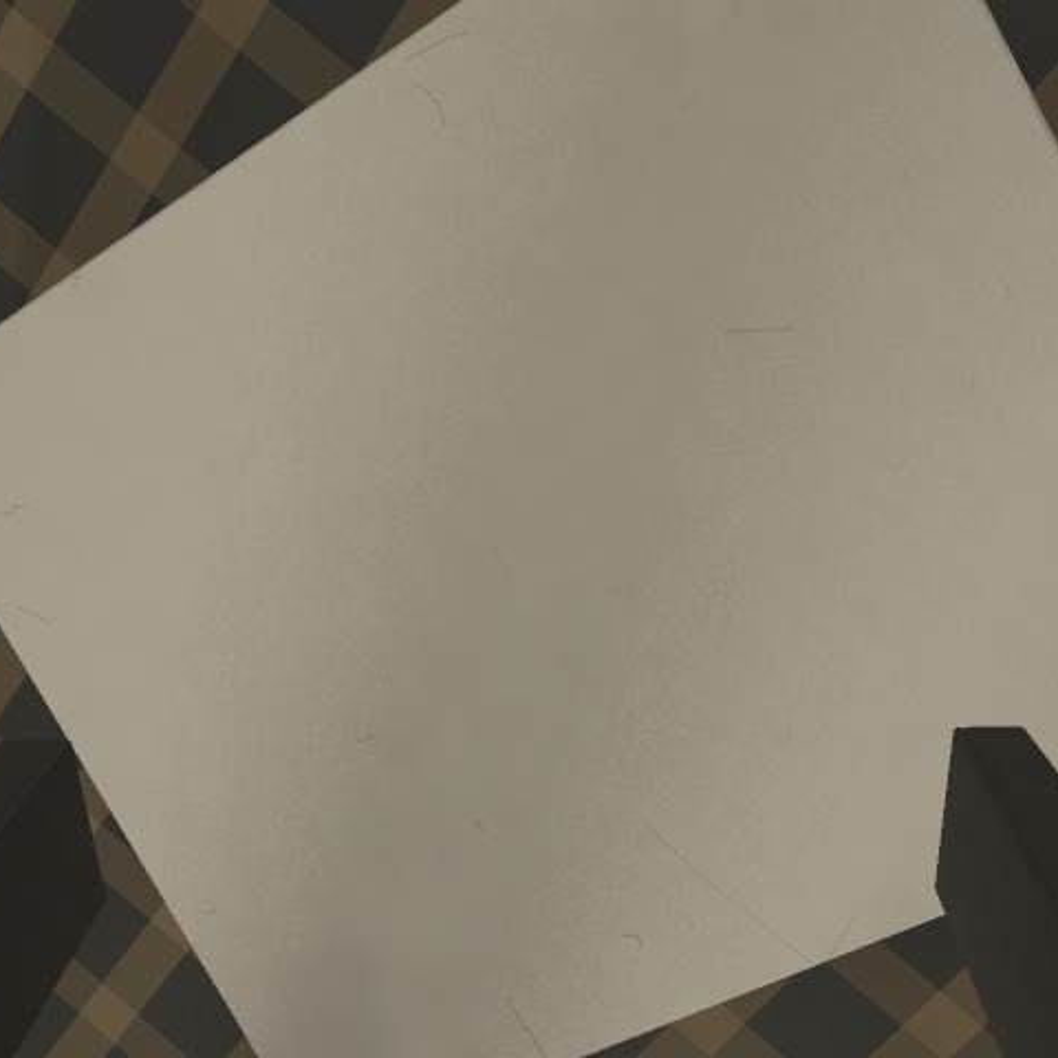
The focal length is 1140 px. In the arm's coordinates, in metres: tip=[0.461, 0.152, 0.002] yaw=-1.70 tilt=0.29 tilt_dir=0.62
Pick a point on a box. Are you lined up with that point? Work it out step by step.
Box: pixel (607, 519)
Where the gripper would land: (631, 635)
Gap right in the image ≈ -0.003 m
Gap up in the image ≈ 0.019 m
Image right, in the arm's axes = (cos(yaw), sin(yaw)) = (cos(-1.70), sin(-1.70)) = (-0.129, -0.992)
Image up, in the arm's axes = (-sin(yaw), cos(yaw)) = (0.992, -0.129)
Move = gap right × image right + gap up × image up = -0.003 × (-0.129, -0.992) + 0.019 × (0.992, -0.129) = (0.019, 0.001) m
Goal = tip + move = (0.461, 0.152) + (0.019, 0.001) = (0.480, 0.153) m
Distance to move = √(0.019² + 0.001²) = 0.019 m
Lined up (within 0.02 m)? 0.019 < 0.02, so yes
